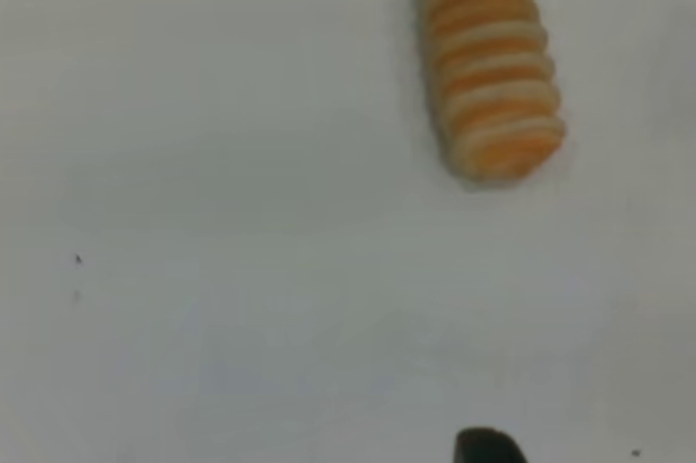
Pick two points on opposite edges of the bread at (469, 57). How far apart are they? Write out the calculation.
Real size ≈ 6.4 cm
Edge pixels: (426, 67), (546, 41)
Size in pixels = √((546 − 426)² + (67 − 41)²) = 123 px
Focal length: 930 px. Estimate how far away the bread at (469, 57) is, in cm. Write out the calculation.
Distance = focal length × real size / size in pixels = 930 × 6.4 / 123 = 48.4 cm
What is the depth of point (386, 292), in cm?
49.4
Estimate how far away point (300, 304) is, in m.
0.490
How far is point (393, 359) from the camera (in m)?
0.483
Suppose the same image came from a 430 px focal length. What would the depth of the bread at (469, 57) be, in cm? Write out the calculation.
Distance = focal length × real size / size in pixels = 430 × 6.4 / 123 = 22.4 cm
